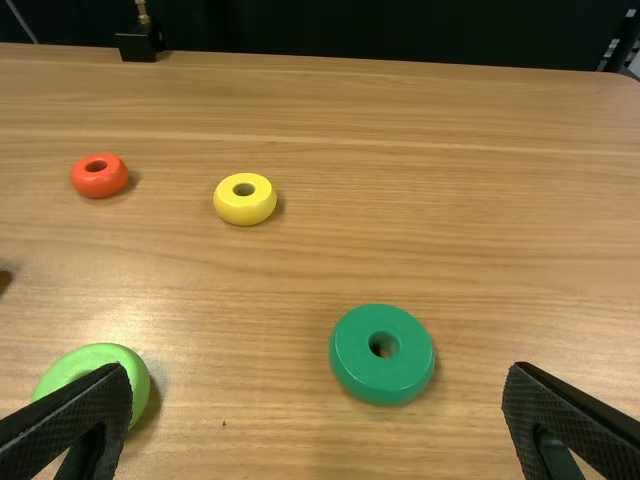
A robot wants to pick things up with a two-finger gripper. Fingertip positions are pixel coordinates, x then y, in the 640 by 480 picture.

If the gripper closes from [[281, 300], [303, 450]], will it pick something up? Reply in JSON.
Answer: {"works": false, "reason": "misses"}

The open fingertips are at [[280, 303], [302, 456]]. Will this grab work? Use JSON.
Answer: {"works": false, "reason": "misses"}

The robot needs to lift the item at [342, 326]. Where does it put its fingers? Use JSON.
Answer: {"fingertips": [[314, 336], [448, 386]]}

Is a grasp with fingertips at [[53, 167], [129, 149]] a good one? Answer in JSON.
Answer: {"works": false, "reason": "misses"}

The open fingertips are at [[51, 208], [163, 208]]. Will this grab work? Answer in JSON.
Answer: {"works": false, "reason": "misses"}

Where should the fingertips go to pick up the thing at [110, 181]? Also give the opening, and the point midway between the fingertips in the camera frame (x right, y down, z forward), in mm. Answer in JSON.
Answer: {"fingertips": [[61, 194], [141, 170]], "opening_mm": 65, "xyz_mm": [-178, -50, 325]}

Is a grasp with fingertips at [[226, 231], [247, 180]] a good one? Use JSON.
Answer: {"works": true}

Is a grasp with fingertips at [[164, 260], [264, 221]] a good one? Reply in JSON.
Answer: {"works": false, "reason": "finger_hits_object"}

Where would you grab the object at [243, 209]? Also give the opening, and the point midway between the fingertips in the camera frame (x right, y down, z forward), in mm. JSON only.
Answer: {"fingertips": [[201, 210], [289, 201]], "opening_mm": 69, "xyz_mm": [-53, -29, 310]}

